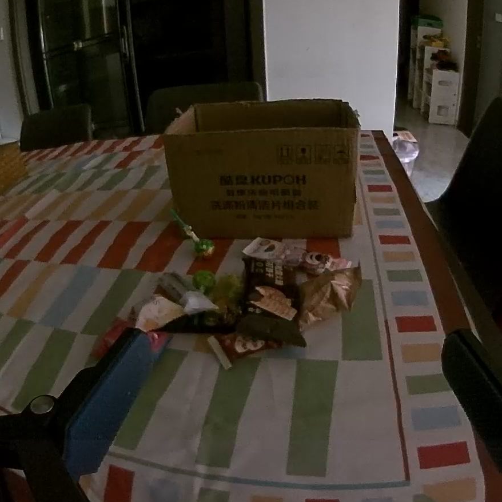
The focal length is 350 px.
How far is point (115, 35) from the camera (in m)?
1.513
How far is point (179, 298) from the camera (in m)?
0.334
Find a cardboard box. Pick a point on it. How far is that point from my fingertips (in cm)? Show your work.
Where the fingertips would meet: pixel (300, 322), depth ≈ 12.9 cm
Cardboard box: pixel (252, 170), depth ≈ 40.5 cm
Forward = object depth − fingertip depth = 40.5 − 12.9 = 27.6 cm
Right of the fingertips ≈ -5.3 cm
Down from the fingertips ≈ -10.0 cm
Straight-line distance = √(forward² + right² + down²) = √(27.6² + (-5.3)² + (-10.0)²) = 29.8 cm
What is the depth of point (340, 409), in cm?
25.6
